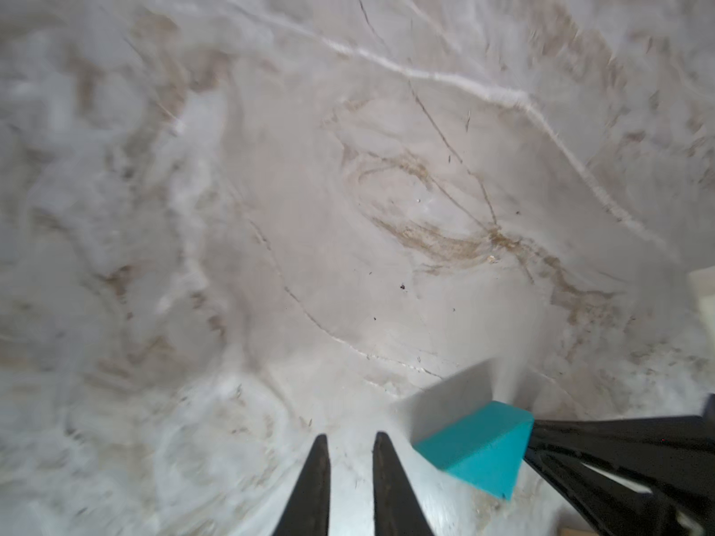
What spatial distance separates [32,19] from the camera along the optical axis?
0.438 ft

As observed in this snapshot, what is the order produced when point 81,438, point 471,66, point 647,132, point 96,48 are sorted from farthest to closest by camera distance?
point 647,132
point 471,66
point 96,48
point 81,438

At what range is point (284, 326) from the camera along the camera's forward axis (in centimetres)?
14.8

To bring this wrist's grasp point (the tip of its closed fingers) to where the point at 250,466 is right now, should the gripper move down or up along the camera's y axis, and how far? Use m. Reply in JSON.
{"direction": "down", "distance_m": 0.032}

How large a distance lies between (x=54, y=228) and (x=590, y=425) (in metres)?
0.263

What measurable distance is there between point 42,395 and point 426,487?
17.9cm

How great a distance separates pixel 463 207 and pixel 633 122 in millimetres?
180

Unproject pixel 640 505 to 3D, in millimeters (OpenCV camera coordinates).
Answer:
(122, 95, 129)

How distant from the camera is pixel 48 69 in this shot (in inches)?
5.22

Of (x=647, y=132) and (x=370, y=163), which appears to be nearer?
(x=370, y=163)

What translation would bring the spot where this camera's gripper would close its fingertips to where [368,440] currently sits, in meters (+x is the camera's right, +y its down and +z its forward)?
(0.007, 0.029, 0.059)

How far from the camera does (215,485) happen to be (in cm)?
13.0

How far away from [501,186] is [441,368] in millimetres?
116

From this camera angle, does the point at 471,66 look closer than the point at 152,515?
No

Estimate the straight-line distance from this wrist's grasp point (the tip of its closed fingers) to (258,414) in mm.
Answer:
65

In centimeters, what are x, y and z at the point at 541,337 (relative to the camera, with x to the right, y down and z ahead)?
(11.7, 4.2, 19.3)

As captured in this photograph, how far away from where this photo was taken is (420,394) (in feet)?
0.538

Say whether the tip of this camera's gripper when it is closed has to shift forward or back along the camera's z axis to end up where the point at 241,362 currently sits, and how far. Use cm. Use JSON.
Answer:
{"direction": "forward", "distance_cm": 4.6}

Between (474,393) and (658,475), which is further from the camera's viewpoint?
(474,393)

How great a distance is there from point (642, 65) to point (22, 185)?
1.370 feet

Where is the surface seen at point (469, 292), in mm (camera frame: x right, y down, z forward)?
(67, 14, 182)

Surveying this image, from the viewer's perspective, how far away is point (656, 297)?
0.229 metres

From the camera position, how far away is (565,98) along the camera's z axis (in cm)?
22.7

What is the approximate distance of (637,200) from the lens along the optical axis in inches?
9.31

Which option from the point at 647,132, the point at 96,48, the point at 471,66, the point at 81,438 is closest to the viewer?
the point at 81,438

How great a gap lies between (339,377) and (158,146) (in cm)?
13.6

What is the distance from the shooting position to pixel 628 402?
0.683ft
